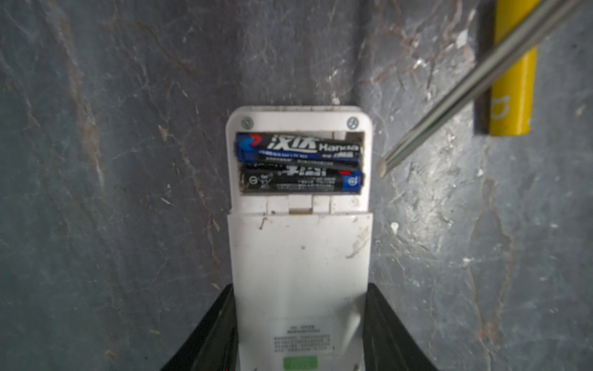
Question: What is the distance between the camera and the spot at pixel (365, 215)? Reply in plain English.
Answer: The spot at pixel (365, 215) sits about 3 in away.

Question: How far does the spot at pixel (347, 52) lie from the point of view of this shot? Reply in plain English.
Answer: Close to 3 in.

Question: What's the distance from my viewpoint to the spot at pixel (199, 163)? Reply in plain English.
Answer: Approximately 4 in.

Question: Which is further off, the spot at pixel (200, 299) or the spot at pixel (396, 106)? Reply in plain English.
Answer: The spot at pixel (200, 299), I'd say.

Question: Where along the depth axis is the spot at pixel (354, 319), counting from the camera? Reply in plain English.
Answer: It's 3 in away.

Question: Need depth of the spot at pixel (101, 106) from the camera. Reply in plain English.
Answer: It's 4 in away.

